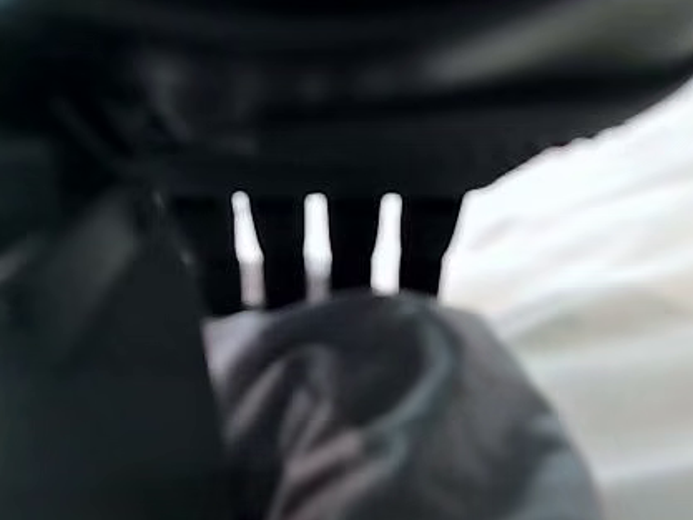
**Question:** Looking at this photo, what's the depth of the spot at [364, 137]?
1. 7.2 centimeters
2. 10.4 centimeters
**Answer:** 1

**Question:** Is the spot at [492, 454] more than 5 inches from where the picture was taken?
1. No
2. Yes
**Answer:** 1

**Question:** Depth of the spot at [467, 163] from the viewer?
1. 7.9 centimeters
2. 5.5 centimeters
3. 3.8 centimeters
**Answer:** 1

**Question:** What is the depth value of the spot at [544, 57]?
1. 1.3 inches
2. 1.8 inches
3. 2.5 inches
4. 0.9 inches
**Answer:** 3

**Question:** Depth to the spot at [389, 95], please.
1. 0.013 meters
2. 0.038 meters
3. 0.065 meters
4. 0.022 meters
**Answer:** 3

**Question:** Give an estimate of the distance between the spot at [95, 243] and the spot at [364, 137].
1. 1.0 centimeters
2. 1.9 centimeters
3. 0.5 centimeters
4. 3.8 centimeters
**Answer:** 4

